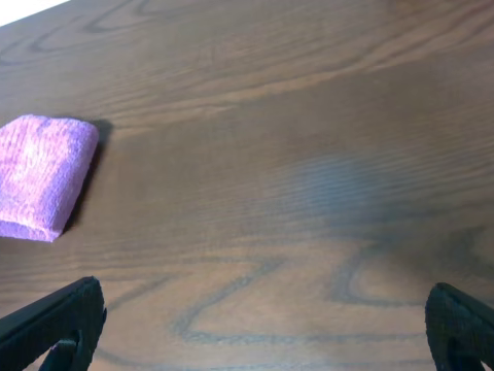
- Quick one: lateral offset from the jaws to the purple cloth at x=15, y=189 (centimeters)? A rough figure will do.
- Left by 28 centimeters.
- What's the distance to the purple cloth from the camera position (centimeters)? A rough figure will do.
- About 37 centimeters.
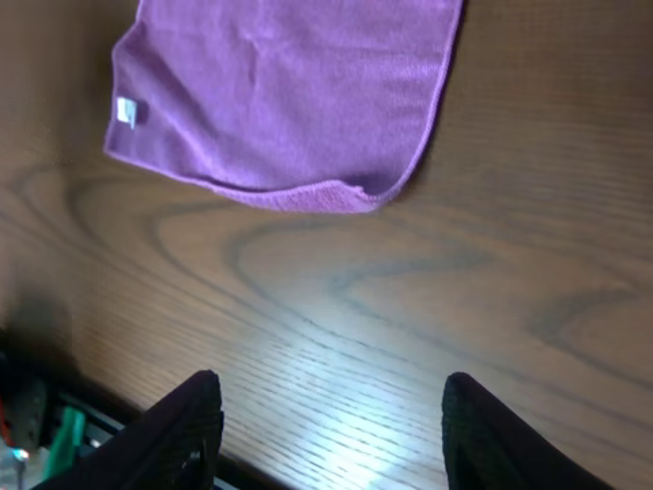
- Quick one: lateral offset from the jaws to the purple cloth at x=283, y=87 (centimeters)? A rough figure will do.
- Left by 4 centimeters.
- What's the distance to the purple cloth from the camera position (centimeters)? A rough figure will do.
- About 35 centimeters.
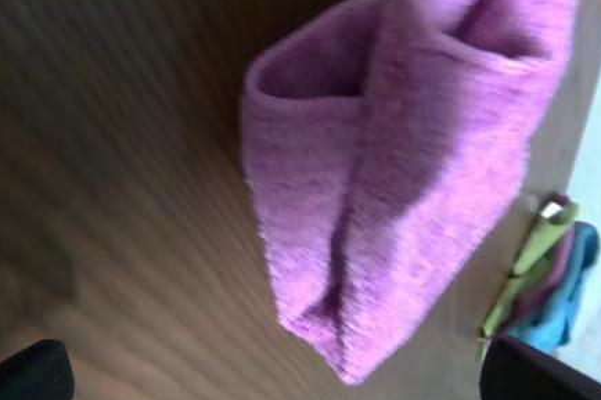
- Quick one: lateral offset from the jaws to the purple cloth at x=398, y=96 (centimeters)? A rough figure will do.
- Right by 3 centimeters.
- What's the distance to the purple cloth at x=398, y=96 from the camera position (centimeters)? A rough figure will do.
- About 11 centimeters.
